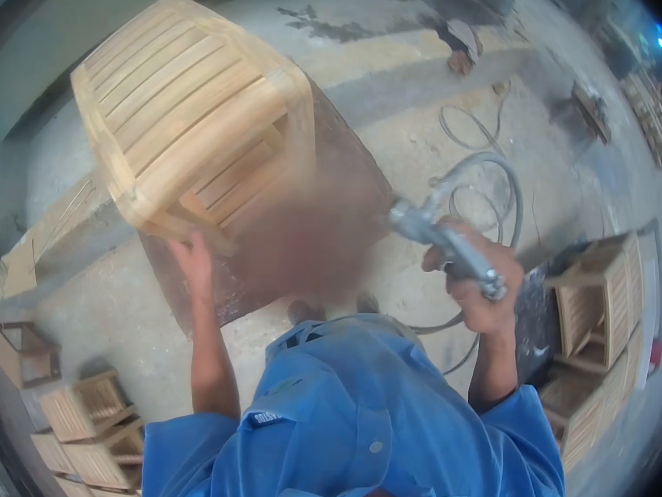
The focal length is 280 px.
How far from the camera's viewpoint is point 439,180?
23.1 cm

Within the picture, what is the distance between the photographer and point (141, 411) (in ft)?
3.866

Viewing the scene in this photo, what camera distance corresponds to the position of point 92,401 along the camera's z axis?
1102mm

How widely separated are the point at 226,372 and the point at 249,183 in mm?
437

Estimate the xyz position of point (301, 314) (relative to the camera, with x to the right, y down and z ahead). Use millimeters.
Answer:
(-142, 325, 1316)

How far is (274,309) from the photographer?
1.323 meters

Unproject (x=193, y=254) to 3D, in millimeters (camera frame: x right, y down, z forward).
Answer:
(-226, 10, 416)

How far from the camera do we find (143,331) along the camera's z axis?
1298mm

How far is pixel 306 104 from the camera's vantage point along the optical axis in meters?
0.352

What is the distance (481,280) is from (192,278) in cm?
41.1

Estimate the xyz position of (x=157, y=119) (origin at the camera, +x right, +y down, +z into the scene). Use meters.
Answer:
(-0.221, -0.170, 0.277)

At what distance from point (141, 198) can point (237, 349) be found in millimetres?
1216

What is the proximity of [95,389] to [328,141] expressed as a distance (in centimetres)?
194.9

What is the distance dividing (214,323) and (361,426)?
1.014ft

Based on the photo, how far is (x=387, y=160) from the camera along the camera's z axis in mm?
1469

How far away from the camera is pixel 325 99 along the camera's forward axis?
785mm

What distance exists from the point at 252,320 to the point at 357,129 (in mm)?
1148

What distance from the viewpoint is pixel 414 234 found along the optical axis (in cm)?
22.4
